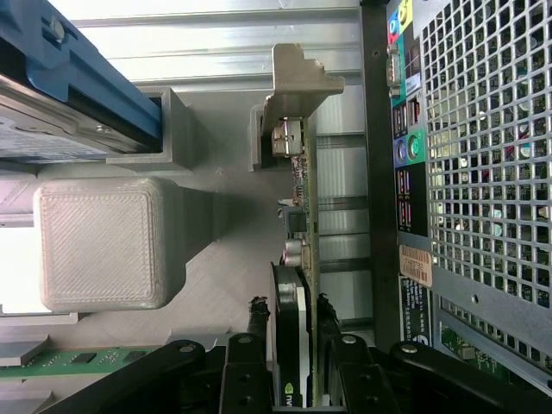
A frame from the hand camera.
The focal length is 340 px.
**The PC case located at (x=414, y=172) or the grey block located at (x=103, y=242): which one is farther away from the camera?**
PC case

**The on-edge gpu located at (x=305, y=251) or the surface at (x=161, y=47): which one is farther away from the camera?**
surface at (x=161, y=47)

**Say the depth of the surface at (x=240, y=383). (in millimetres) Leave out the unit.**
78

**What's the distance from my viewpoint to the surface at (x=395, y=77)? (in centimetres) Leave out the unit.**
18.6

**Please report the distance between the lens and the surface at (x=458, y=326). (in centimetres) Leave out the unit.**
17.2

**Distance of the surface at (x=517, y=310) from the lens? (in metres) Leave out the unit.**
0.108

